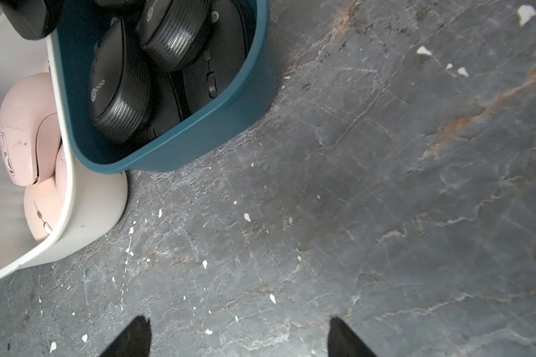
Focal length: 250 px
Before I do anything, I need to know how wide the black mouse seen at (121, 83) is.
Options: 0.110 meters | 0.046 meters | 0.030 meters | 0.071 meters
0.046 meters
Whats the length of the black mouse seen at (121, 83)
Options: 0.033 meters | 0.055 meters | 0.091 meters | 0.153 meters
0.091 meters
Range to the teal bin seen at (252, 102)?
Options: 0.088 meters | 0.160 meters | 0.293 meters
0.160 meters
